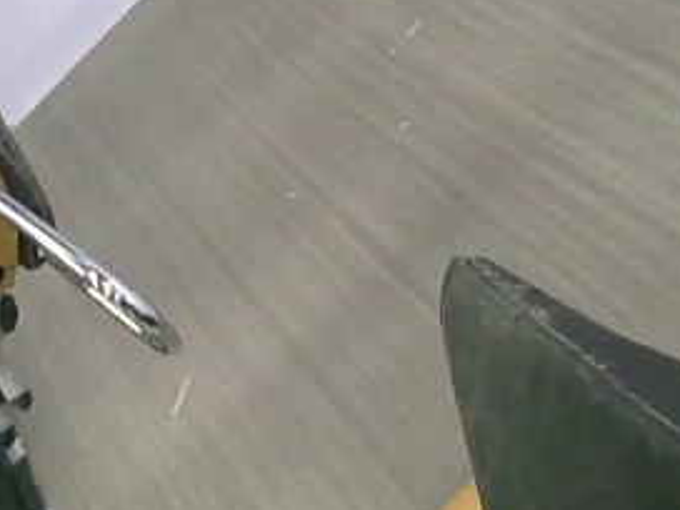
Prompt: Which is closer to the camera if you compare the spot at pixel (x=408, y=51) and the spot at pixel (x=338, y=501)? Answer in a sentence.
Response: In this photo, of the spot at pixel (x=408, y=51) and the spot at pixel (x=338, y=501), the one closer to the camera is the spot at pixel (x=338, y=501).

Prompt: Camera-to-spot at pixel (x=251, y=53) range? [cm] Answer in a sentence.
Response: From the viewpoint of this photo, the spot at pixel (x=251, y=53) is 62.5 cm away.

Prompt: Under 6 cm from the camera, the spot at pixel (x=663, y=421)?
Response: no

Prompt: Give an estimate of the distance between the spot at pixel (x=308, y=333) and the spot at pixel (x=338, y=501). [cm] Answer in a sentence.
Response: distance from the spot at pixel (x=308, y=333) to the spot at pixel (x=338, y=501) is roughly 8.8 cm

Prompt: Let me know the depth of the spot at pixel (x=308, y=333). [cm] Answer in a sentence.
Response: Looking through the camera, the spot at pixel (x=308, y=333) is about 50.1 cm away.

